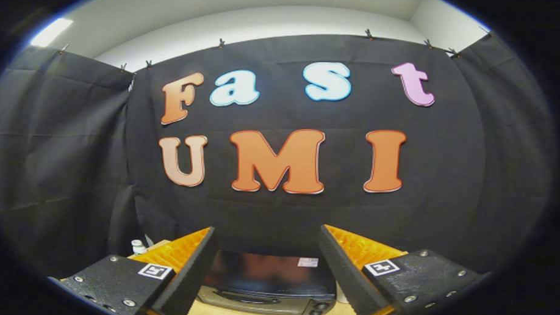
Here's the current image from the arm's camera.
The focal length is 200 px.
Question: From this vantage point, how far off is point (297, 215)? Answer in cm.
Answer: Roughly 78.3 centimeters

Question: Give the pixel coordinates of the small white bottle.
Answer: (138, 246)

